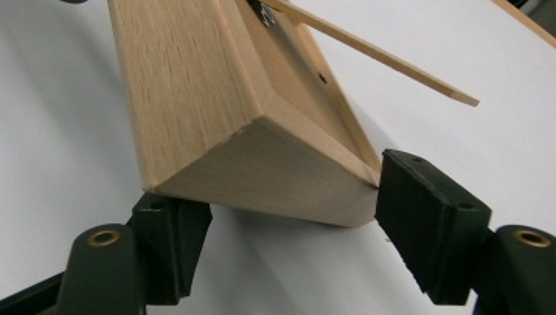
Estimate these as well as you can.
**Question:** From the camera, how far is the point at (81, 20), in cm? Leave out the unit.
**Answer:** 17.3

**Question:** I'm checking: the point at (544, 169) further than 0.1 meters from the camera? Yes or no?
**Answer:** Yes.

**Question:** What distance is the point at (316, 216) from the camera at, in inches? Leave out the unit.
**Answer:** 4.1

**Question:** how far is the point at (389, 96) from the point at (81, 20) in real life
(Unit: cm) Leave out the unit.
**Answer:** 18.1

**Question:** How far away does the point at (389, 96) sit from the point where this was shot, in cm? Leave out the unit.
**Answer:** 21.5

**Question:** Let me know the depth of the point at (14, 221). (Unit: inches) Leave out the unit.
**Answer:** 4.7

